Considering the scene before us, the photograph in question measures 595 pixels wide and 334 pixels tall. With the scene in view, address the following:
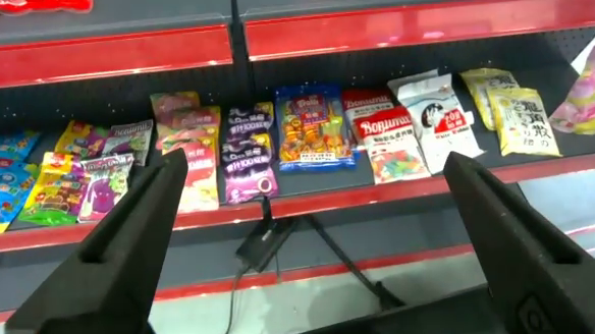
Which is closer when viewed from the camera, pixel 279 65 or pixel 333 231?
pixel 279 65

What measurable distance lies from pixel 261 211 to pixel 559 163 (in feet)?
2.23

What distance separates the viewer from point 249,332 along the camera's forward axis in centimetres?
98.9

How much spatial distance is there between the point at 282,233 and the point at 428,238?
462 millimetres

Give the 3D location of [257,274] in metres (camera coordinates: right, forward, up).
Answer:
(-0.121, 0.983, -0.325)

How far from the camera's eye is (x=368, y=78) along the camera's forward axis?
0.85m

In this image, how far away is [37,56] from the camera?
1.139ft

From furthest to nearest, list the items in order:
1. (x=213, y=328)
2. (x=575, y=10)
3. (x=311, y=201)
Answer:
(x=213, y=328), (x=311, y=201), (x=575, y=10)

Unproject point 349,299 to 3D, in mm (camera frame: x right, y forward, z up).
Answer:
(166, 1037, -423)

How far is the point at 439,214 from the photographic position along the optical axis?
3.558ft

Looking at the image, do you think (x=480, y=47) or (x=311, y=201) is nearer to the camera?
(x=311, y=201)

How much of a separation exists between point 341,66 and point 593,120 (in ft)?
1.90

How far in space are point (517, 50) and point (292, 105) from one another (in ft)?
1.95

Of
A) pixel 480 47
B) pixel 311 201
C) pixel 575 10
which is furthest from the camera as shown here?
pixel 480 47

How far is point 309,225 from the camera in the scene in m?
1.06

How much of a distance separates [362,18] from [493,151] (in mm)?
559

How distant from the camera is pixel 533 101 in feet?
2.65

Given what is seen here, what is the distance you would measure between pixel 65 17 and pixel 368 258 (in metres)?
0.92

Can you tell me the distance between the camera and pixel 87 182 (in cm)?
70.9

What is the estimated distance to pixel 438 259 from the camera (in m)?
1.11

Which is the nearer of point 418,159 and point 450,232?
point 418,159

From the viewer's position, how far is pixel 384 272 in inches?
42.76

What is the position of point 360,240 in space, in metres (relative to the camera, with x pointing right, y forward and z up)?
(0.197, 1.042, -0.235)
